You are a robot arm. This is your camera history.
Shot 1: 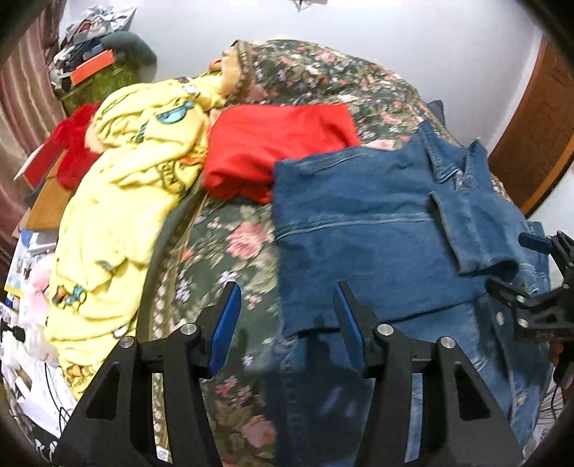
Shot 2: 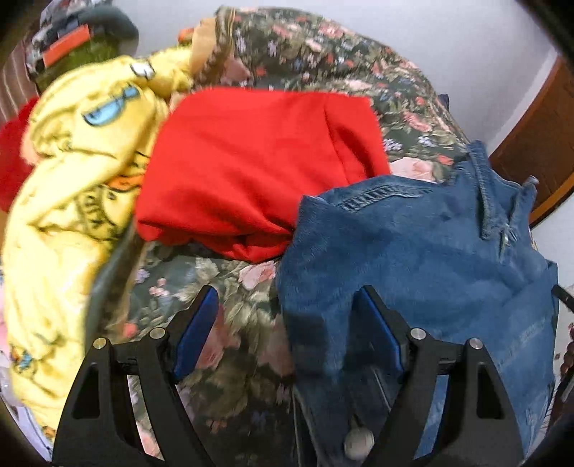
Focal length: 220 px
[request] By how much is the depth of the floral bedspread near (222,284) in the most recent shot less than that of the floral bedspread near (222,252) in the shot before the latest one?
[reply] 6.9 cm
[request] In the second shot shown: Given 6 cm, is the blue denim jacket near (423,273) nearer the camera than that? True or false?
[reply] false
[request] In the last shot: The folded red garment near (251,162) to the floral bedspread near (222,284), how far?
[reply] 10.0 cm
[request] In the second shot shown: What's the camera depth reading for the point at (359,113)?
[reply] 18.1 cm
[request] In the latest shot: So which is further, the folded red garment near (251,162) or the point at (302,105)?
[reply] the point at (302,105)
